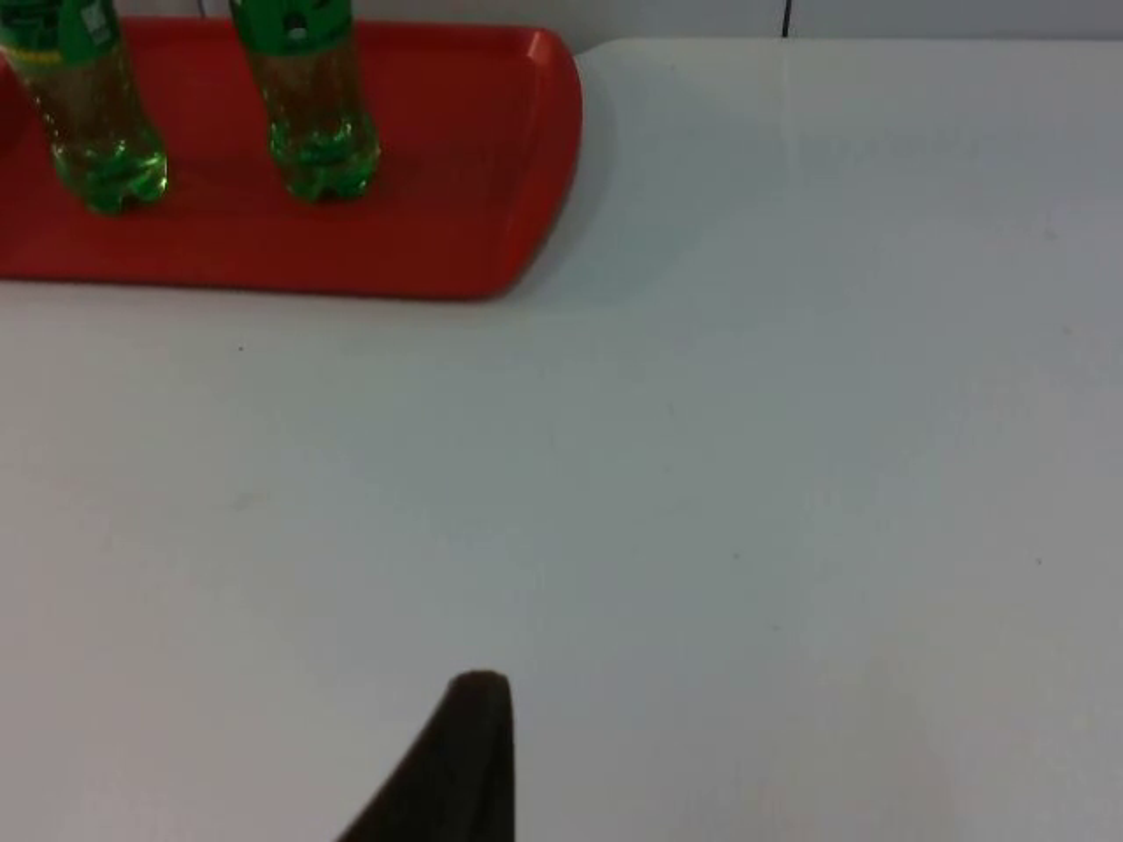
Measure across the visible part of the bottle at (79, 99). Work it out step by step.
Real size ≈ 5.3 cm
Endpoints: (38, 114), (132, 81)
Size in pixels = √((132 - 38)² + (114 - 81)²) = 100 px
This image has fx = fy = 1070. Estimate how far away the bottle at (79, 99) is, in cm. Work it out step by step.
Depth = focal length · real size / size in pixels = 1070 · 5.3 / 100 = 56.7 cm
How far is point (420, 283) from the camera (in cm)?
56.9
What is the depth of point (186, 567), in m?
0.469
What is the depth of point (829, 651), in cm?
43.4
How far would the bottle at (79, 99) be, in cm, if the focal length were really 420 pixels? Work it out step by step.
Depth = focal length · real size / size in pixels = 420 · 5.3 / 100 = 22.3 cm
